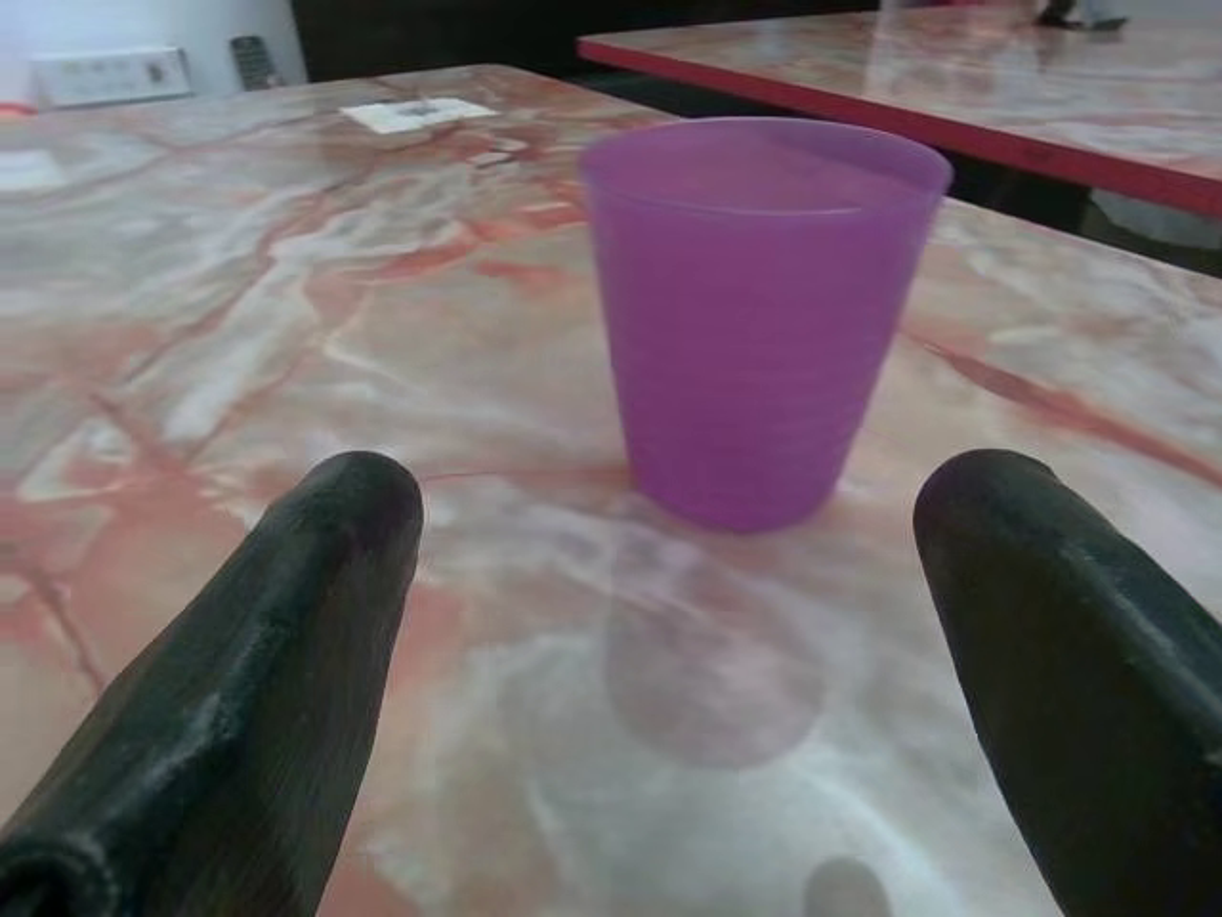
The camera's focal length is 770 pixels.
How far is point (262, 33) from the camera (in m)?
1.05
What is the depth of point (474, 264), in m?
0.33
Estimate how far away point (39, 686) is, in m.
0.15
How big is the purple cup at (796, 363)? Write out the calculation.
Physical span ≈ 9.4 cm
Opposite edges: (757, 119), (819, 506)
Span in the image = √((819 − 757)² + (506 − 119)²) = 392 px
